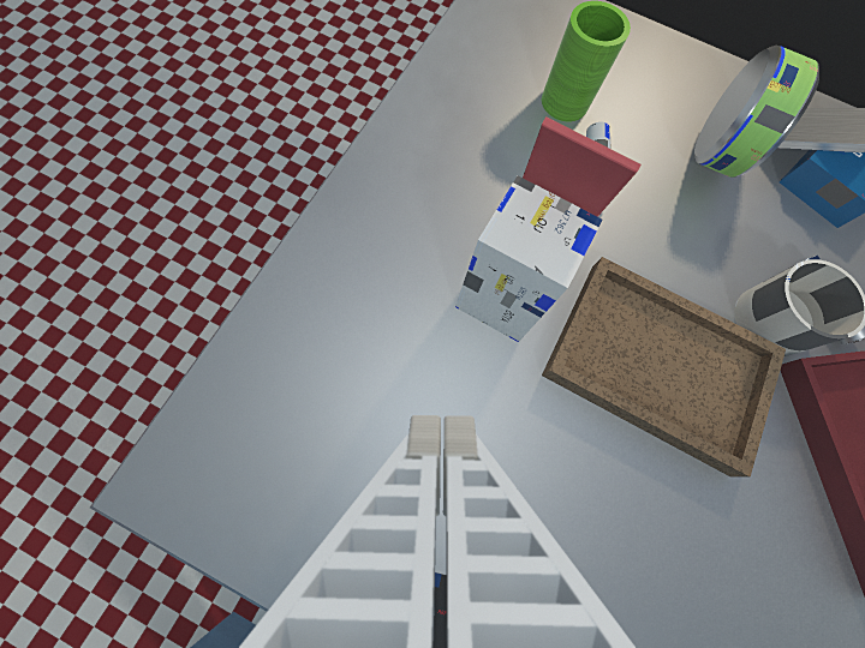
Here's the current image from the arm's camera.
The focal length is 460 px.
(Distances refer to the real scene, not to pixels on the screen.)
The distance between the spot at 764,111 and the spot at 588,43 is 125 millimetres.
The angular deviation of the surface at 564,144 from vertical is 11 deg.
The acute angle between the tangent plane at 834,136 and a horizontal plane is 39 deg.
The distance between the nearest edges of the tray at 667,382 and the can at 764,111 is 110 millimetres.
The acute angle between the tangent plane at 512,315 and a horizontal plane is 90 deg.
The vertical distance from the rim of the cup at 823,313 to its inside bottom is 38 millimetres.
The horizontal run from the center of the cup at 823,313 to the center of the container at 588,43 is 235 millimetres.
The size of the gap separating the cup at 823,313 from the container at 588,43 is 187 millimetres.
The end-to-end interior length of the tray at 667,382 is 122 millimetres.
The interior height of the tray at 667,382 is 10 millimetres.
